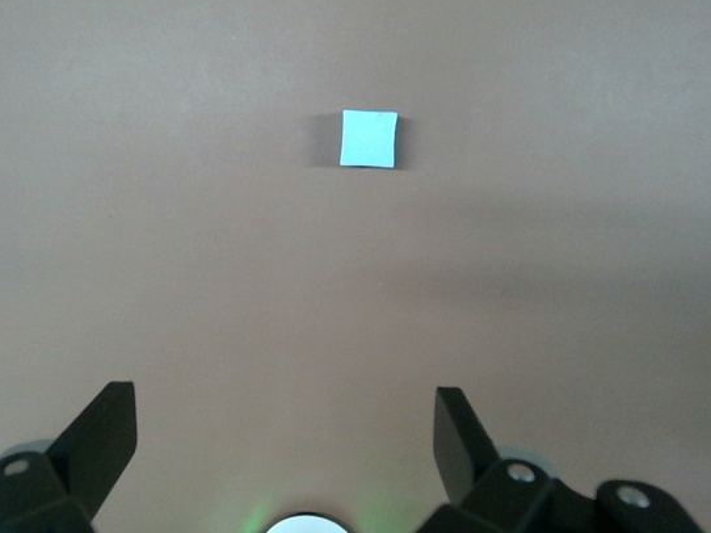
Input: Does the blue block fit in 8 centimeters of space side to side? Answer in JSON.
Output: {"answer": true}
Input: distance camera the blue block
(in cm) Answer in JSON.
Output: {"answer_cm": 54.3}
